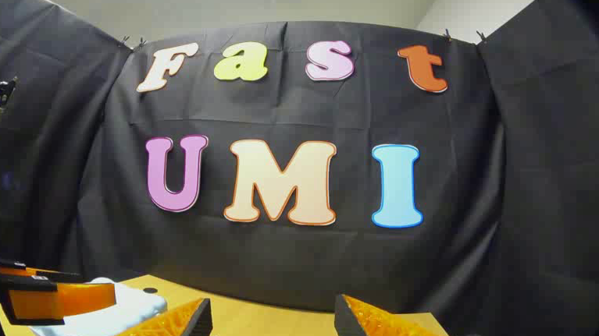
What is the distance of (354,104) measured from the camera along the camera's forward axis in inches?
36.13

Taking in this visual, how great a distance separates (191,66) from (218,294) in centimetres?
116.0

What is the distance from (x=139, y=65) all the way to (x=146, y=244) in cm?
108.8

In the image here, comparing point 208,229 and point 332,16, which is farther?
point 332,16

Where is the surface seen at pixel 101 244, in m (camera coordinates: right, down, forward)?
(-0.911, 0.379, 0.826)

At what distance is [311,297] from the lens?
738 mm

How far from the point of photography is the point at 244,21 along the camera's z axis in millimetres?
1405

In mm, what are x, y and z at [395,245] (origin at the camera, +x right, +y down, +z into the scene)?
(319, 280, 734)

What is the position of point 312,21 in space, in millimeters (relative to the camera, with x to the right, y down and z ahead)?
(90, -896, 1119)

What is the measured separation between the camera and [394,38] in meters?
0.997

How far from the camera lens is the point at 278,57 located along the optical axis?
1.038 meters

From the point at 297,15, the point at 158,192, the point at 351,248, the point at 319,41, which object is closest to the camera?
the point at 351,248

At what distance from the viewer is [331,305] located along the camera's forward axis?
72.5cm

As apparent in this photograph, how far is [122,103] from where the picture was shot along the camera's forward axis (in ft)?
3.218

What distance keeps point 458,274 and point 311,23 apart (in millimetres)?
1446

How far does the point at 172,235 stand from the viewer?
0.818 metres

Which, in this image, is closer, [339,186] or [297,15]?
[339,186]

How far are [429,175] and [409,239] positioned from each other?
0.843 ft

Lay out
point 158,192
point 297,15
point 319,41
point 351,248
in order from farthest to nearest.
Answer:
point 297,15, point 319,41, point 158,192, point 351,248

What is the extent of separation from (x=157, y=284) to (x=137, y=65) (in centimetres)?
128.6

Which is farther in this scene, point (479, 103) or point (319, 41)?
point (319, 41)

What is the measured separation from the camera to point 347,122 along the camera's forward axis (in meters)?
0.895

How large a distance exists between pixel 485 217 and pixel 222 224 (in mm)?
959
